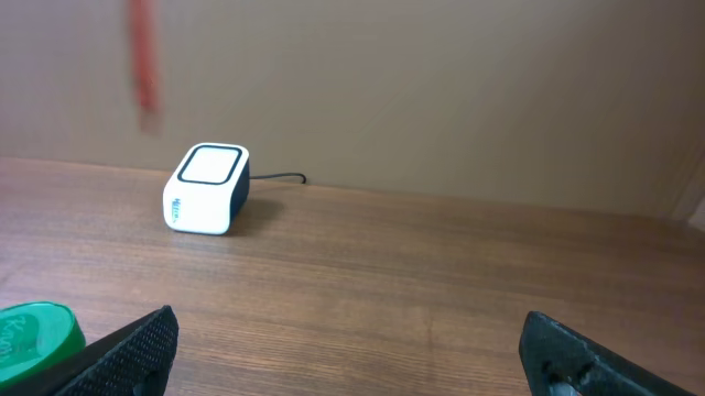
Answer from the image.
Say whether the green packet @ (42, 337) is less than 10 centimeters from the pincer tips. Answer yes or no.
No
